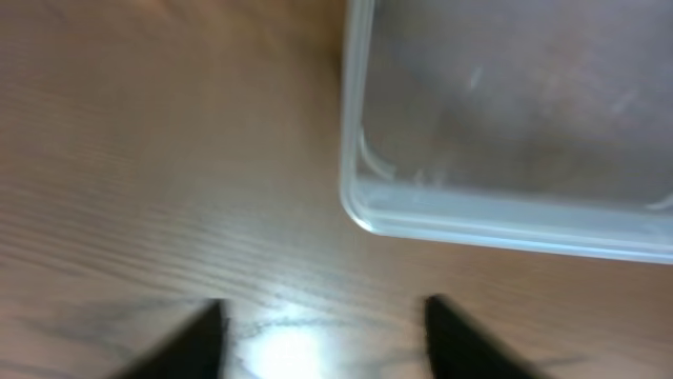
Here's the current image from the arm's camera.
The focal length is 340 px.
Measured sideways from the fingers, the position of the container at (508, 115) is 12.3 cm to the right.
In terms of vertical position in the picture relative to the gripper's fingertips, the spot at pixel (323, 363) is further down.
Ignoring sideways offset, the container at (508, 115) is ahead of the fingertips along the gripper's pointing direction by 17.6 cm.
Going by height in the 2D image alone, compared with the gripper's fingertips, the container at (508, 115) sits higher.
